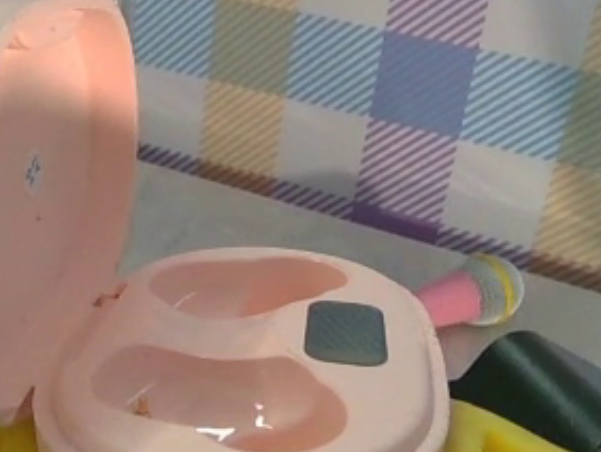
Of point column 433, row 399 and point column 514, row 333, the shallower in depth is point column 433, row 399.
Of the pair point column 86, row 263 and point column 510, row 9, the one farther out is point column 510, row 9.
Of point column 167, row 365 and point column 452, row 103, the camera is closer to point column 167, row 365.
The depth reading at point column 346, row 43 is 0.799 m.
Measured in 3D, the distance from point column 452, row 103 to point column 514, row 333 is 0.620 m.
